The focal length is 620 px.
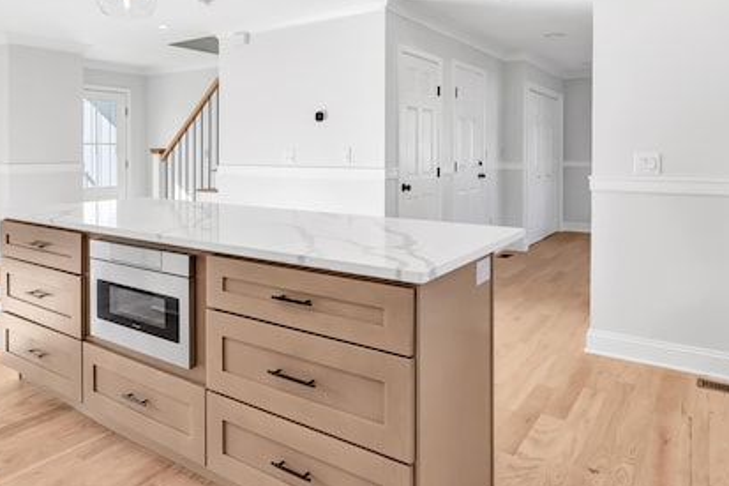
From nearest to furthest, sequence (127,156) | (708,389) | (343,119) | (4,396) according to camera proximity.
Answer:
(4,396)
(708,389)
(343,119)
(127,156)

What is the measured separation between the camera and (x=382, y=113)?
464 cm

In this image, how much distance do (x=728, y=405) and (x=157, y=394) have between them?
2539mm

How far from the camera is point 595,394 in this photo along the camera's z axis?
309 centimetres

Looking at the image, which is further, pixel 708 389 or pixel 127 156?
pixel 127 156

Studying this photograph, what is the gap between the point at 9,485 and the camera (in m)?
2.02

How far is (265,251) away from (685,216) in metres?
2.61

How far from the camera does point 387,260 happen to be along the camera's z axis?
158cm

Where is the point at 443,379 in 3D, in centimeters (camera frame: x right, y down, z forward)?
(20, 36, 171)

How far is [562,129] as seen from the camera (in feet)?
29.7

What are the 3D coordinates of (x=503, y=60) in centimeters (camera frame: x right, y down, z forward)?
(152, -202, 707)

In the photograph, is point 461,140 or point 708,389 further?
point 461,140

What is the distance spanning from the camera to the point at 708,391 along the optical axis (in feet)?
10.6

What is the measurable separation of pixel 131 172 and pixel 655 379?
268 inches

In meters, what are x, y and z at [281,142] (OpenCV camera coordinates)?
(-0.71, -0.85, 5.17)

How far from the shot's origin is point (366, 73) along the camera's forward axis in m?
4.68

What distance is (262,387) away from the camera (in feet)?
5.92

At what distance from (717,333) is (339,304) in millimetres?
2584

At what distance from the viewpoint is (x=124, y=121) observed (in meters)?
7.97

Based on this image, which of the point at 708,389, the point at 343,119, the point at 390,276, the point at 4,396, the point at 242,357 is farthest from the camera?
the point at 343,119

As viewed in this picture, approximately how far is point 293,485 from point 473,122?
5.17 meters

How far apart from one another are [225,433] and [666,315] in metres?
2.61

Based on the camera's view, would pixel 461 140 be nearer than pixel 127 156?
Yes
